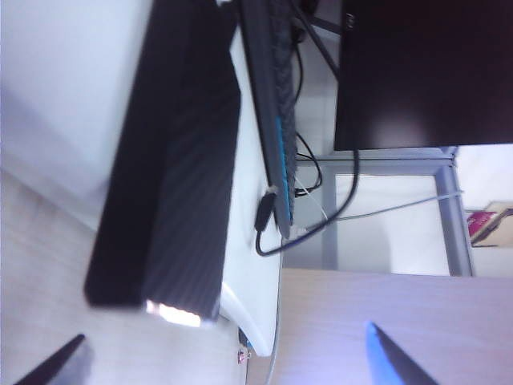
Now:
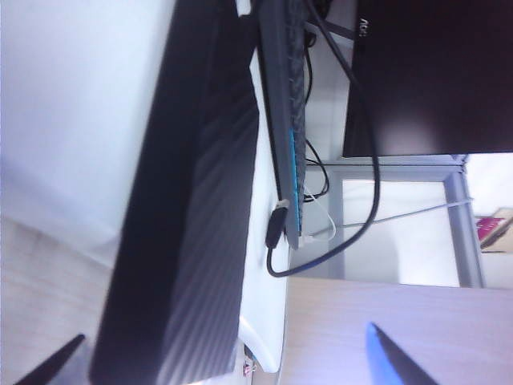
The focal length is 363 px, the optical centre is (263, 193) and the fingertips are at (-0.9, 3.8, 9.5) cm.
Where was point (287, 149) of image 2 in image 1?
[274, 136]
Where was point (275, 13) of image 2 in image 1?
[257, 2]
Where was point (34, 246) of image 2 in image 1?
[35, 210]
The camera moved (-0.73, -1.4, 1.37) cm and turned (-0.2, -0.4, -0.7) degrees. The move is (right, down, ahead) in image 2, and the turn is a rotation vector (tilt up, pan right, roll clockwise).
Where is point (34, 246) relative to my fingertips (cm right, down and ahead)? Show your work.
Same point in image 1: (35, 210)
Lens distortion: small
Corrected for the turn = (35, 210) rotated by (0.2, 0.4, 0.7) degrees = (38, 206)
Shift in y = 206 − 246 = -40 px
Pixels from centre = 206 − 193 = 13 px
Depth = (focal length × move down − pixels from centre × move ahead) / shift = (363 × (-1.4) − 13 × 1.37) / (-40) = (-508.2 − 17.81) / (-40) = -526.01 / (-40) = 13.2 cm
Right of the camera = (x − centre x) × depth / focal length = (34 − 263) × 13.2 / 363 = -8.3 cm
Down from the camera = (y − centre y) × depth / focal length = (246 − 193) × 13.2 / 363 = 1.9 cm
Offset = (right, down, depth) − fingertips = (-8.3, 1.9, 13.2) − (-0.9, 3.8, 9.5) = (-7.4, -1.9, 3.7) cm
Between the fingers? no
